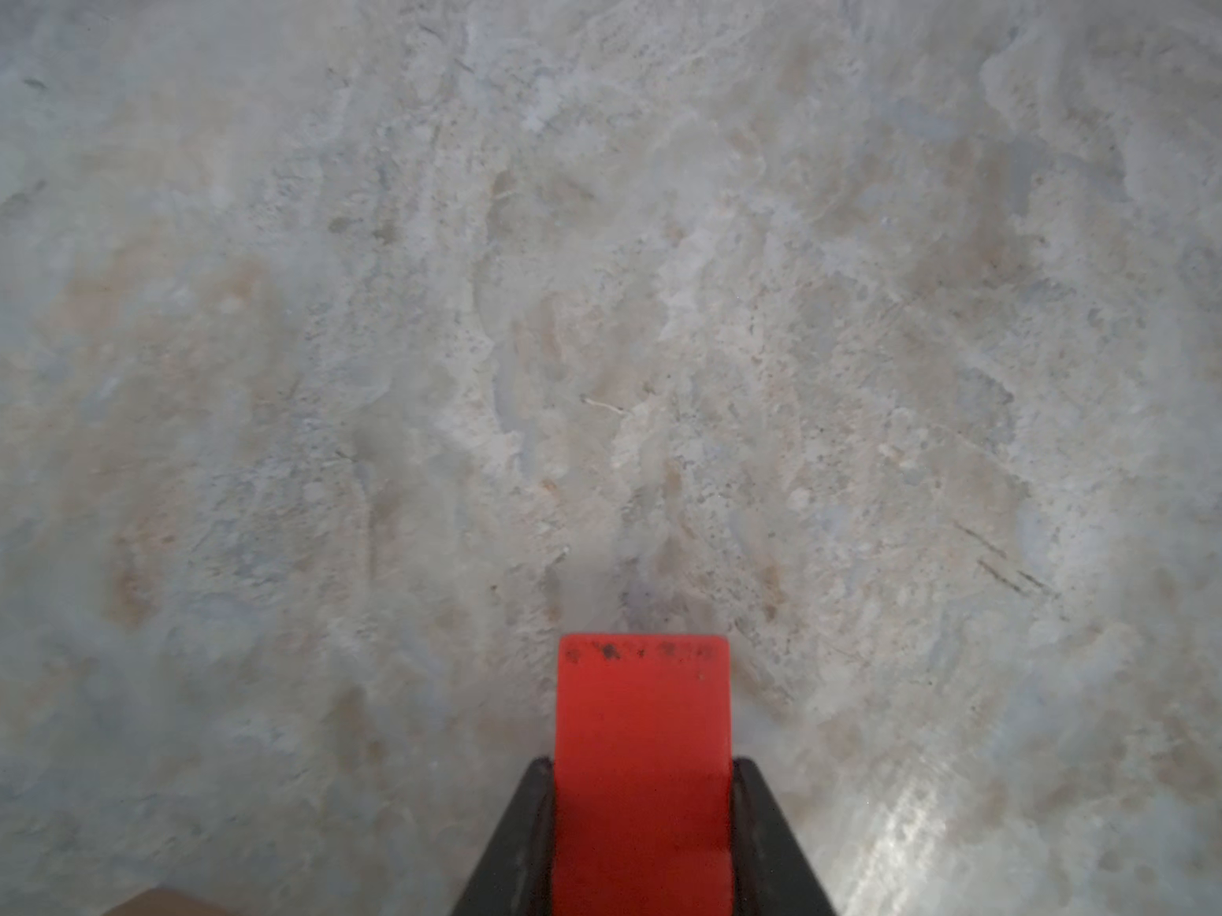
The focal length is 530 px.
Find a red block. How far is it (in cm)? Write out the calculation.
Position in the image: (641, 874)
Opposite edges: (555, 789), (729, 789)
Apparent size = 729 - 555 = 174 px
Physical size: about 2.9 cm
Depth = focal length * physical size / apparent size = 530 * 2.9 / 174 = 8.8 cm
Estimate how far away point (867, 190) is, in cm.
15.1
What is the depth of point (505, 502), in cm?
13.0
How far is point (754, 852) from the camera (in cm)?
7.2
